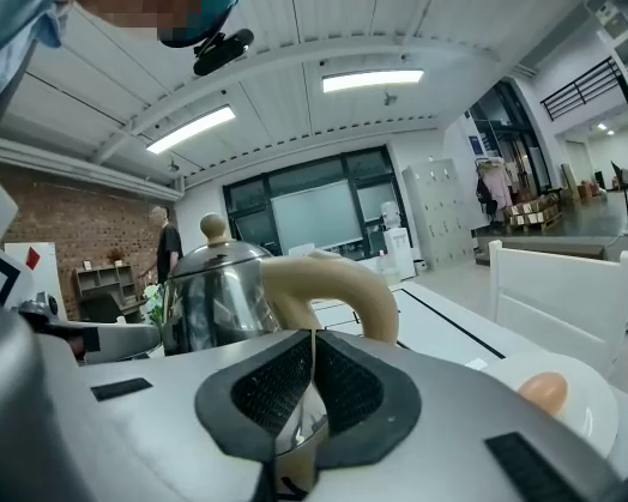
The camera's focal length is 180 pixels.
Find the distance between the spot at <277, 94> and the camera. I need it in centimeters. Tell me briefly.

The spot at <277, 94> lies at roughly 183.1 cm from the camera.

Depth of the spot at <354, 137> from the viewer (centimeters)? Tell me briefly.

Relative to the camera, the spot at <354, 137> sits at a depth of 298.7 cm.

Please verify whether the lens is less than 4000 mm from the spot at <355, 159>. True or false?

true

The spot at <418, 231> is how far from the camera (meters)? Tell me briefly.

The spot at <418, 231> has a depth from the camera of 2.918 m.

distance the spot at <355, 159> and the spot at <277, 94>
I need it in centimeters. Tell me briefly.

The spot at <355, 159> and the spot at <277, 94> are 206.1 cm apart.

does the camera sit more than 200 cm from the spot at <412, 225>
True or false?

true

